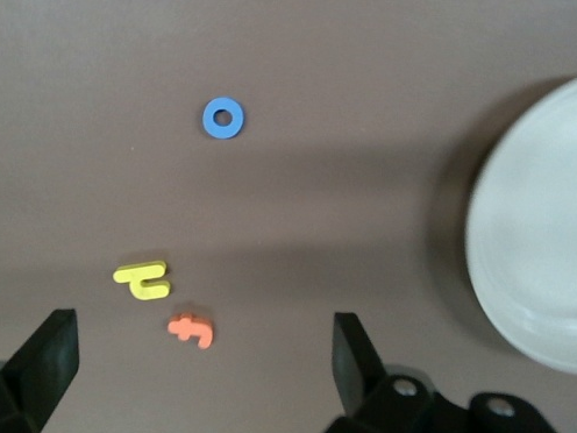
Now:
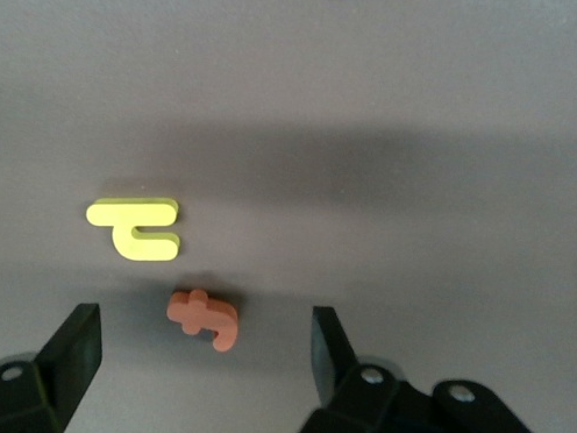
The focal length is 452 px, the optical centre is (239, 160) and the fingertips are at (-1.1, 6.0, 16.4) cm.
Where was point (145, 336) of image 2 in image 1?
[154, 343]
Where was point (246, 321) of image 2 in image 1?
[219, 328]
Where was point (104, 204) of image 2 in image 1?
[122, 270]
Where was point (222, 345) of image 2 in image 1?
[204, 344]
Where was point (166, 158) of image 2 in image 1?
[155, 238]
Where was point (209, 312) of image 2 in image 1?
[194, 325]
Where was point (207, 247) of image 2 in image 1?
[187, 286]
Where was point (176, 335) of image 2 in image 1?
[174, 341]
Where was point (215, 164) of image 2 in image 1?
[184, 238]
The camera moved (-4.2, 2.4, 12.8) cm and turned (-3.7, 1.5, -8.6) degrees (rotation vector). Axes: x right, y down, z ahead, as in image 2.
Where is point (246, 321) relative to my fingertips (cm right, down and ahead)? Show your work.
In image 1: (219, 328)
Lens distortion: small
Corrected for the turn = (219, 328) rotated by (3.7, -1.5, 8.6) degrees = (185, 290)
Shift in x = 185 - 246 = -61 px
Pixels from centre = 185 - 239 = -54 px
Depth = (focal length × move right - pixels from centre × move ahead) / shift = (452 × (-4.2) - (-54) × 12.8) / (-61) = (-1898.4 - (-691.2)) / (-61) = -1207.2 / (-61) = 19.8 cm
Right of the camera = (x - centre x) × depth / focal length = (246 - 239) × 19.8 / 452 = 0.3 cm
Down from the camera = (y - centre y) × depth / focal length = (321 - 160) × 19.8 / 452 = 7.1 cm
Offset = (right, down, depth) - fingertips = (0.3, 7.1, 19.8) - (-1.1, 6.0, 16.4) = (1.4, 1.1, 3.4) cm
If I closed now, would that point be between the fingertips? no
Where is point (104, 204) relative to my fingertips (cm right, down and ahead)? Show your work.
In image 1: (122, 270)
Lens distortion: small
Corrected for the turn = (122, 270) rotated by (3.7, -1.5, 8.6) degrees = (98, 221)
Shift in y = 221 - 204 = 17 px
Pixels from centre = 221 - 160 = 61 px
Depth = (focal length × move down - pixels from centre × move ahead) / shift = (452 × 2.4 - 61 × 12.8) / 17 = (1084.8 - 780.8) / 17 = 304 / 17 = 17.9 cm
Right of the camera = (x - centre x) × depth / focal length = (104 - 239) × 17.9 / 452 = -5.3 cm
Down from the camera = (y - centre y) × depth / focal length = (204 - 160) × 17.9 / 452 = 1.7 cm
Offset = (right, down, depth) - fingertips = (-5.3, 1.7, 17.9) - (-1.1, 6.0, 16.4) = (-4.2, -4.3, 1.5) cm
If I closed now, would that point be between the fingertips? no
